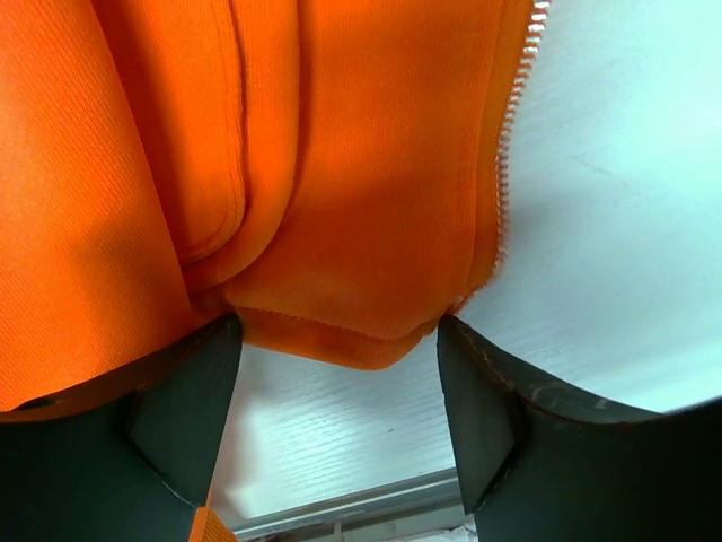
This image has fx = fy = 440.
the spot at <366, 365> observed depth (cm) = 15.0
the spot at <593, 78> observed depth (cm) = 10.7
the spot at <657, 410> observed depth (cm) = 17.8
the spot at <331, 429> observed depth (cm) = 18.3
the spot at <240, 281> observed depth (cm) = 13.3
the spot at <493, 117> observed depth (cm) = 10.9
